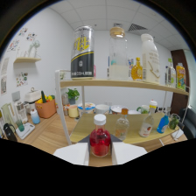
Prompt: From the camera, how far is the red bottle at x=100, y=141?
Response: Around 9.7 cm.

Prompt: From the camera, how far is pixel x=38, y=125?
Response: Around 43.9 cm.

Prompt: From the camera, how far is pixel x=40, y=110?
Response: Around 52.6 cm.

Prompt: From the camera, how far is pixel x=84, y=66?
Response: Around 14.6 cm.

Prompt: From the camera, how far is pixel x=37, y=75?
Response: Around 74.2 cm.

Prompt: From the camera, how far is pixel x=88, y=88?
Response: Around 202.5 cm.

